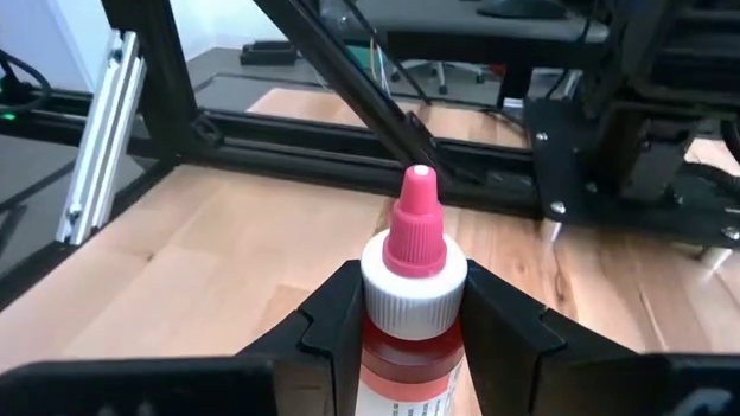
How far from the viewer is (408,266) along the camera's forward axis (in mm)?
88

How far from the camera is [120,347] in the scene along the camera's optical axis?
198 mm

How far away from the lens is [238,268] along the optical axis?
243 millimetres

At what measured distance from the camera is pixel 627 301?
0.225 meters

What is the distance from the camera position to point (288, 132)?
13.87 inches

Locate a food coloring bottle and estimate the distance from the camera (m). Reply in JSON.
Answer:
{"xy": [413, 290], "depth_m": 0.088}

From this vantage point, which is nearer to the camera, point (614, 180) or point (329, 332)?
point (329, 332)

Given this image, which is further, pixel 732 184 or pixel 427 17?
pixel 427 17

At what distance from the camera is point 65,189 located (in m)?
0.310

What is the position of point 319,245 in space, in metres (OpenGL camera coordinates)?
(-0.034, -0.026, -0.260)

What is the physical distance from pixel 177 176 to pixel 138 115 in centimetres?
5.9

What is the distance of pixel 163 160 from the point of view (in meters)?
0.336

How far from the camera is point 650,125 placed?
0.228 metres

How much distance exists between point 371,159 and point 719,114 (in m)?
0.230

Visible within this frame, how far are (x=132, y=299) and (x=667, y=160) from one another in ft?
1.105

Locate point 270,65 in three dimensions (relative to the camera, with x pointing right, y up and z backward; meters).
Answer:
(-0.765, 1.102, -2.977)

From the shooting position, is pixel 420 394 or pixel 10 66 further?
pixel 10 66

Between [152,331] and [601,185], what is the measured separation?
0.994 feet
